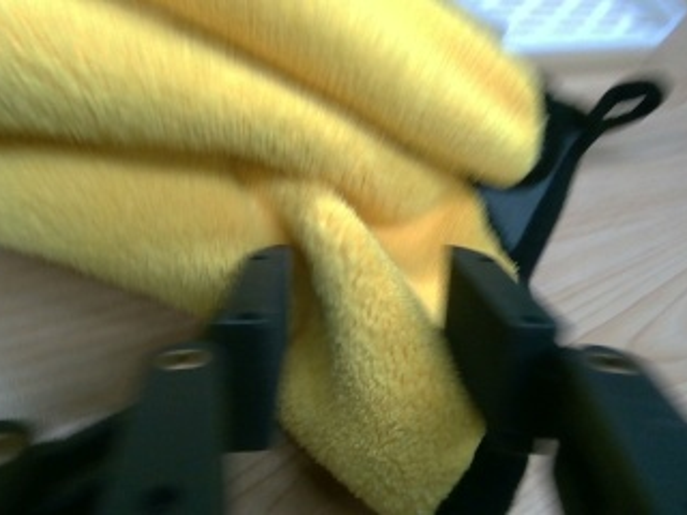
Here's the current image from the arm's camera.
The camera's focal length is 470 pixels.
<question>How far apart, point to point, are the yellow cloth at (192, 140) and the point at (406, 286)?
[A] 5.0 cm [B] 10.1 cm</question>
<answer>A</answer>
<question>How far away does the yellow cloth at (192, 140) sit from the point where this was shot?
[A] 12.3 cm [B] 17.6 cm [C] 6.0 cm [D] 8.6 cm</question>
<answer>D</answer>
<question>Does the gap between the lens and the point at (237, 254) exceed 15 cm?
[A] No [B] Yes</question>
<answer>A</answer>
